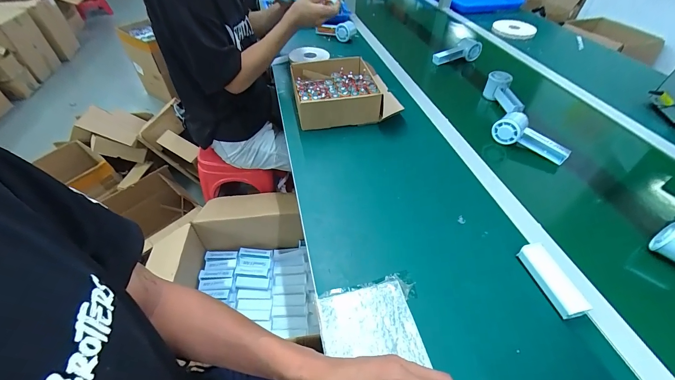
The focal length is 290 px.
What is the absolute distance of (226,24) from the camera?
0.701 m

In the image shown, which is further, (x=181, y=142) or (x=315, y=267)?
(x=181, y=142)

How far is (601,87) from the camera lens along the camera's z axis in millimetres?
1034

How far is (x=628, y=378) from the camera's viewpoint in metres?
0.335

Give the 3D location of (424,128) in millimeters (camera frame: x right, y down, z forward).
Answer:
(187, -132, 628)

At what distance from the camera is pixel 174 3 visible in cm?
60.2

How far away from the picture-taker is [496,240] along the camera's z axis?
474mm

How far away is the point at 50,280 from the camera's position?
19.5cm

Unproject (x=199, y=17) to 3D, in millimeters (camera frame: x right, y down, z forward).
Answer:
(-298, -373, 634)

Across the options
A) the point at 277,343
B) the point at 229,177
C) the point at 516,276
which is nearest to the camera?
the point at 277,343

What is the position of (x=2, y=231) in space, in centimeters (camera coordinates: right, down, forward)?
(-21.2, 2.6, 18.5)

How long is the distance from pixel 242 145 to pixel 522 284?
2.596ft

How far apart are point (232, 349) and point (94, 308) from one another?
17.1 centimetres

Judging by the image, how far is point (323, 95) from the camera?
629 mm

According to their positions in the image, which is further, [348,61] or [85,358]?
[348,61]

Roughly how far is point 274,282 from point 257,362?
2.062ft

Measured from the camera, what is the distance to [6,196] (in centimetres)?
19.7

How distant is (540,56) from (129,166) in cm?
173.4

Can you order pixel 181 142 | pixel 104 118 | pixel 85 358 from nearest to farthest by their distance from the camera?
pixel 85 358 → pixel 181 142 → pixel 104 118

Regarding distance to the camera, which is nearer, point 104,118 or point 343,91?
point 343,91

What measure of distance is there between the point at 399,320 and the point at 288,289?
1.984 ft

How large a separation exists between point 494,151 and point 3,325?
762 millimetres

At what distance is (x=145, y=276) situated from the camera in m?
0.354
